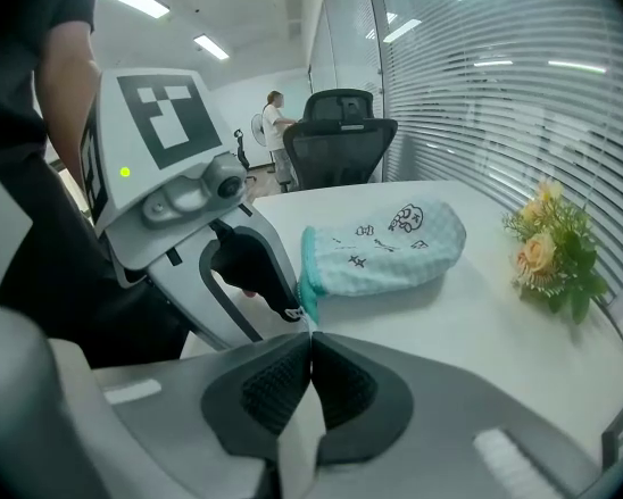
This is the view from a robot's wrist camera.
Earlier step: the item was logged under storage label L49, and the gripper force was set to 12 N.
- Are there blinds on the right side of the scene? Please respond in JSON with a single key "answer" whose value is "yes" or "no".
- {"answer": "yes"}
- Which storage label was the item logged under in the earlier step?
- The item was logged under storage label L49.
- What is the distance between the camera and the office chair located at <340, 129>? A rough figure will do. Use a full sentence.
- The distance between the camera and the office chair located at <340, 129> comes out to 600 millimetres.
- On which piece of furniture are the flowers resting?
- The flowers are resting on the white table.
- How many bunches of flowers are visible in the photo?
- There is one bunch of flowers visible.
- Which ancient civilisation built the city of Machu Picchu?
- Machu Picchu was built by the Inca civilisation.
